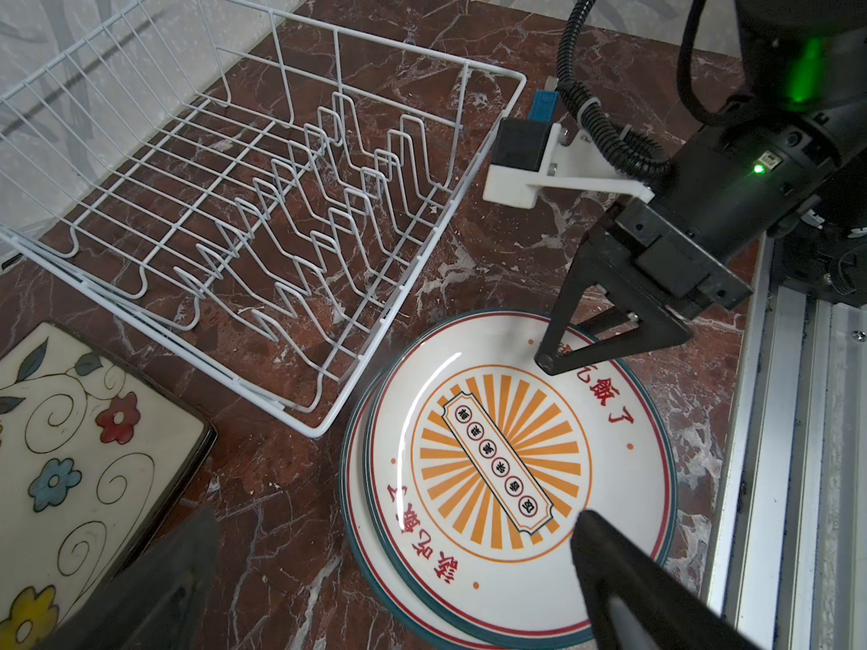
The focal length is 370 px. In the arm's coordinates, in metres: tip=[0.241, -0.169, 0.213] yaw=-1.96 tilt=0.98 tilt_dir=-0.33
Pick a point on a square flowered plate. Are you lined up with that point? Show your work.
Square flowered plate: at (36, 483)
Spot straight below the gripper: (413, 539)
Offset right in the image ≈ -0.285 m
Offset up in the image ≈ 0.036 m
Image right, in the arm's axes = (cos(yaw), sin(yaw)) = (cos(-1.96), sin(-1.96)) = (-0.379, -0.925)
Image up, in the arm's axes = (-sin(yaw), cos(yaw)) = (0.925, -0.379)
Move = offset right × image right + offset up × image up = -0.285 × (-0.379, -0.925) + 0.036 × (0.925, -0.379) = (0.141, 0.250) m
New position = tip + move = (0.241, -0.169) + (0.141, 0.250) = (0.382, 0.081) m
Length of the move = √(0.141² + 0.250²) = 0.287 m
Lined up (within 0.02 m)? 0.287 ≥ 0.02, so no
